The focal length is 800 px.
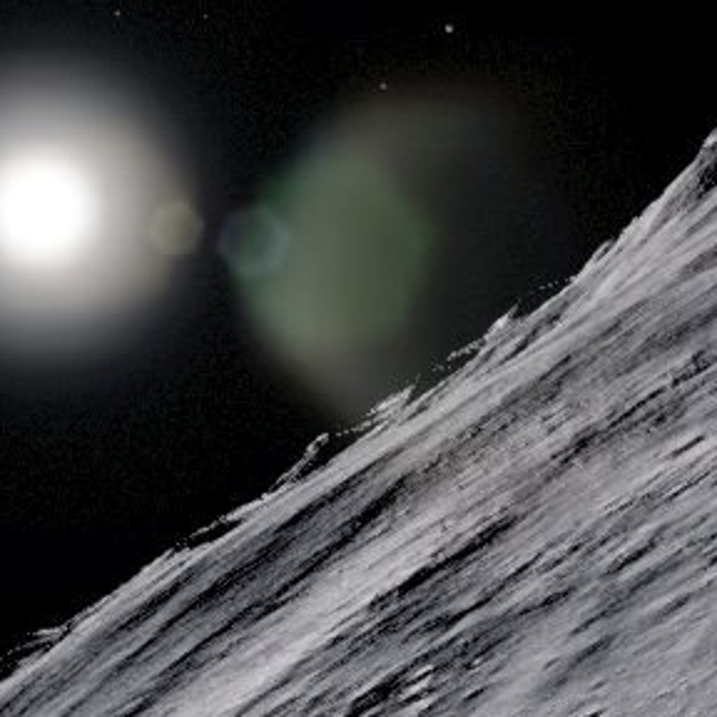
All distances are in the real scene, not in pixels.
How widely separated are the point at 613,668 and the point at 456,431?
42360mm

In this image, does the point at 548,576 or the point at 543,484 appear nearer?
the point at 548,576

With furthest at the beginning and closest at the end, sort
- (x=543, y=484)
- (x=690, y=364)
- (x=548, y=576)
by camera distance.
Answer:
(x=690, y=364) → (x=543, y=484) → (x=548, y=576)

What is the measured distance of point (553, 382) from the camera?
5211 cm

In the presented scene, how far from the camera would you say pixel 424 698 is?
19503mm

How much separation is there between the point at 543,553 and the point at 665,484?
374 cm

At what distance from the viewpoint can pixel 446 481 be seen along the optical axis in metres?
45.6

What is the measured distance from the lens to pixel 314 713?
2340 cm

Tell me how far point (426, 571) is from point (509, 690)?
559 inches

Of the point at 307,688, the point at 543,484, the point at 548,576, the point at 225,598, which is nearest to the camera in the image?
the point at 548,576

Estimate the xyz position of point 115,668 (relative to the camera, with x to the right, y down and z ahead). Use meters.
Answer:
(-17.32, 21.07, 56.92)

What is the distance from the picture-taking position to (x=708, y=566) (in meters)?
17.2

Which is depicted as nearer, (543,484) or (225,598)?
(543,484)

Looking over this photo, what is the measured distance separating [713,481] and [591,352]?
32514 mm

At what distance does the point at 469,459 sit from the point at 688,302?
48.9 feet

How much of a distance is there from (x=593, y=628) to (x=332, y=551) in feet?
104

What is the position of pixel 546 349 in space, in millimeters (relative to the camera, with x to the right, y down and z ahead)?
(16264, -1532, 78365)

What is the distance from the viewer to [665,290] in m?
64.9

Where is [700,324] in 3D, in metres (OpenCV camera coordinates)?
(15.57, -2.06, 41.63)

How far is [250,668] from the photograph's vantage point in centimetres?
3454

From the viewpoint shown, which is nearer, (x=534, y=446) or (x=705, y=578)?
(x=705, y=578)

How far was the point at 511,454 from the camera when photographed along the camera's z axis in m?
41.5

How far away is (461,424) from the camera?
59392mm
